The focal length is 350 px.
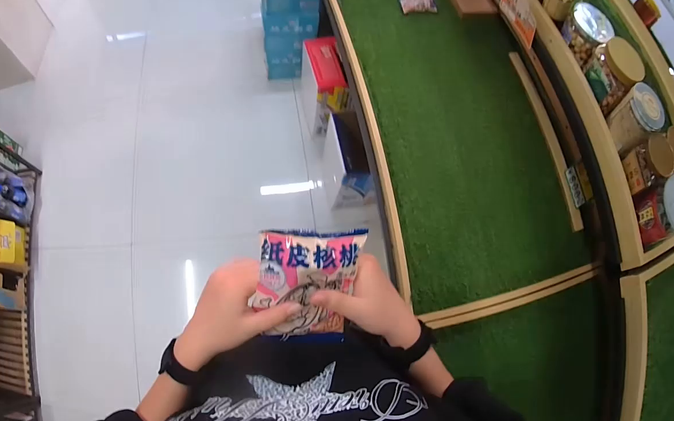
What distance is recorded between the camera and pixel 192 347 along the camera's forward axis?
303mm

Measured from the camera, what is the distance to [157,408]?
0.301 m

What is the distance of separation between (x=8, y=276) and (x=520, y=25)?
197.5 cm

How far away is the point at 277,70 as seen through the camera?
156.9cm

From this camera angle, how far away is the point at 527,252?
2.878 ft

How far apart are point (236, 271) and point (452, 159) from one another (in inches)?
30.55

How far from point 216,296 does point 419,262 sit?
0.621 m

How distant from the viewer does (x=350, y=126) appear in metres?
1.214

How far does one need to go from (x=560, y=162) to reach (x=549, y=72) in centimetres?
42.9

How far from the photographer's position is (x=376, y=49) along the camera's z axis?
1.007 m

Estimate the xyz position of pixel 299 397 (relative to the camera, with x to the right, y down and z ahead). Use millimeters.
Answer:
(-24, 165, 279)

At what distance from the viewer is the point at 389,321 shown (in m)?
0.334

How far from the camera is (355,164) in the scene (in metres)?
1.248

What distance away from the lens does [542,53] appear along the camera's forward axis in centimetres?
57.9

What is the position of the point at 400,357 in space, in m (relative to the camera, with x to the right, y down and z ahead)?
(0.075, 0.157, 0.355)

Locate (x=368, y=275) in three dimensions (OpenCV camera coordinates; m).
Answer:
(0.032, 0.061, 0.330)
